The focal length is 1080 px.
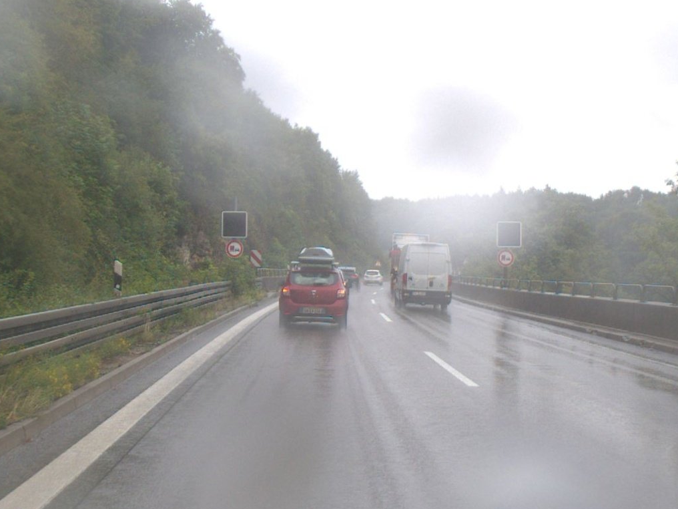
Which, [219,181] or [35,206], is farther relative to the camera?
[219,181]

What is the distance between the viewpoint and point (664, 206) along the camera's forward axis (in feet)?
144

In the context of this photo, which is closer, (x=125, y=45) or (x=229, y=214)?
(x=229, y=214)

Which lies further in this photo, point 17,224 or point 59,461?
point 17,224

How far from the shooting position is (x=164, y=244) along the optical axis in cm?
3824

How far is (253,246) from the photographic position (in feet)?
153

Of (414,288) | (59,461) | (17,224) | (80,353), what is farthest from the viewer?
(414,288)

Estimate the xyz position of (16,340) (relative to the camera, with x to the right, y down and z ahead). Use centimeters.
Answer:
(-338, 86, 1131)

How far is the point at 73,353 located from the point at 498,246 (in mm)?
36326

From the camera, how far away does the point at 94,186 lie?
31.8 meters

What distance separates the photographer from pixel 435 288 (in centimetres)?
4161

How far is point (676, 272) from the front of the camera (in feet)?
138

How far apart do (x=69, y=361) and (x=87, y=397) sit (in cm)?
164

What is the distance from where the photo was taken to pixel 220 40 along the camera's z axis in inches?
1804

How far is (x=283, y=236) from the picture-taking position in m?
46.9

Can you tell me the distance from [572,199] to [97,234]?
23.5 m

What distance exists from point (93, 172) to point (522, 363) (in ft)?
75.7

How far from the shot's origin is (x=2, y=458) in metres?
8.41

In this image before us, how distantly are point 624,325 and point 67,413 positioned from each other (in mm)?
19174

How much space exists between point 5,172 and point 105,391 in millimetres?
6722

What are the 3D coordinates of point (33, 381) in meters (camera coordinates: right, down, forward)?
(-3.07, 1.22, 10.86)

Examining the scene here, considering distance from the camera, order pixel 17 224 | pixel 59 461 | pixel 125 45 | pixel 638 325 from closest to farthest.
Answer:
pixel 59 461 < pixel 17 224 < pixel 638 325 < pixel 125 45

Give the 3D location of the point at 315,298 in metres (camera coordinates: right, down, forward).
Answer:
(-0.57, 1.00, 25.76)
